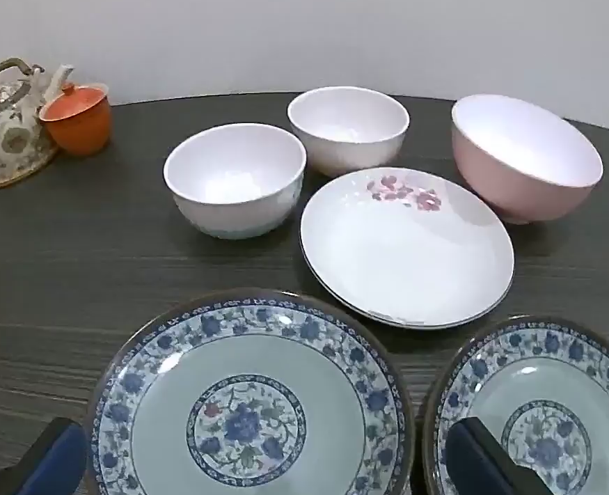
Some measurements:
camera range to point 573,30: 43.4 cm
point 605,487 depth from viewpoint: 19.1 cm
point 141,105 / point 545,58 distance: 55.0 cm
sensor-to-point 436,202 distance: 36.1 cm
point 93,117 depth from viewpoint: 41.6 cm
